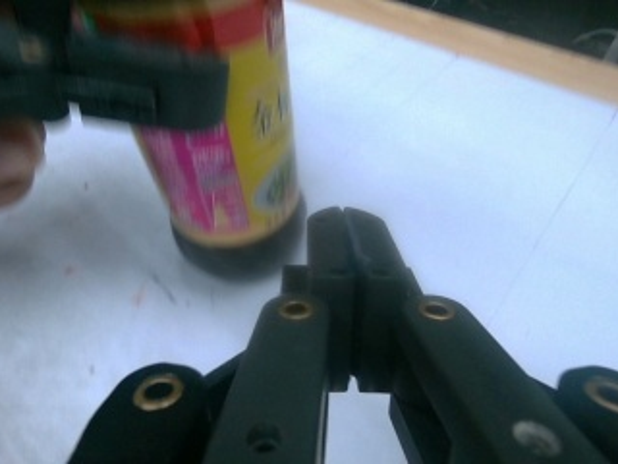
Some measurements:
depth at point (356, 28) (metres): 0.37
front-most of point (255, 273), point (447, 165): point (255, 273)
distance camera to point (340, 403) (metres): 0.17
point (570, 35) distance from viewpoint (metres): 1.40
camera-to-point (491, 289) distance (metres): 0.20
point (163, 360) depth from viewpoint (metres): 0.18
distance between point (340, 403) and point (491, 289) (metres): 0.09
